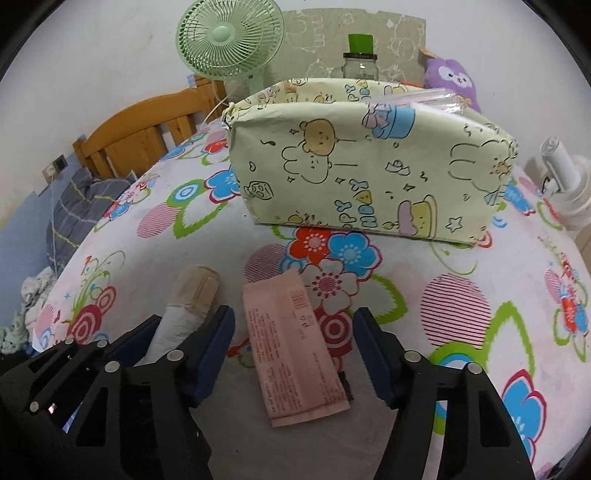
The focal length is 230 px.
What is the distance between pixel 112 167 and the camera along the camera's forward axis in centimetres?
75.3

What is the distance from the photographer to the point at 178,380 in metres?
0.063

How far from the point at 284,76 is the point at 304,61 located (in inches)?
2.79

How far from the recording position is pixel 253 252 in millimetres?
169

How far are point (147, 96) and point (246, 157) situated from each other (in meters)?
0.778

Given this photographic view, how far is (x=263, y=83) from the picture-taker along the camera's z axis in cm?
49.3

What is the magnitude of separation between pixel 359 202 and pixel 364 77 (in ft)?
1.242

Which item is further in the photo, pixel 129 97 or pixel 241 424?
pixel 129 97

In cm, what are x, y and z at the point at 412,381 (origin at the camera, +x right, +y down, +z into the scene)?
(4.0, 4.3, 6.0)

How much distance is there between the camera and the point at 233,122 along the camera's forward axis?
0.366 ft

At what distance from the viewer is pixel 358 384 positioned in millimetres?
100

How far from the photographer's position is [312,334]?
0.113 m

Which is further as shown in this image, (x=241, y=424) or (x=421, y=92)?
(x=421, y=92)

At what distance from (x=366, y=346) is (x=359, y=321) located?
0.045ft

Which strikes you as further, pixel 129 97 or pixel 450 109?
pixel 129 97

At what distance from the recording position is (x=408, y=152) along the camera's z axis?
10.8 cm

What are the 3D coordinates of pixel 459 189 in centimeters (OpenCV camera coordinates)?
(10.6, -4.1, 11.3)

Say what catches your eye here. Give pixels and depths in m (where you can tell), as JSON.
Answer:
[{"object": "clear plastic bag", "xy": [425, 98]}, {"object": "flat pink packet", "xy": [292, 351], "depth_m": 0.108}, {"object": "pale yellow cartoon-print box", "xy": [369, 166], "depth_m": 0.122}, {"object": "roll", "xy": [196, 288], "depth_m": 0.135}]
